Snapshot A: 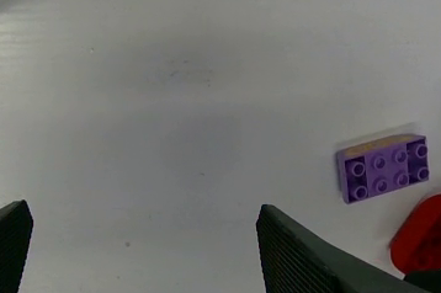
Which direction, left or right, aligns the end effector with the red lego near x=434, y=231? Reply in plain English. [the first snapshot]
Relative to the end effector, the red lego near x=434, y=231 falls on the right.

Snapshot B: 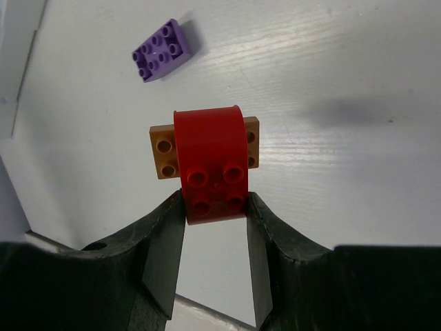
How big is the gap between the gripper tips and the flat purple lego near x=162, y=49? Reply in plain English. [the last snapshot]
The straight-line distance between the gripper tips and the flat purple lego near x=162, y=49 is 16.2 centimeters.

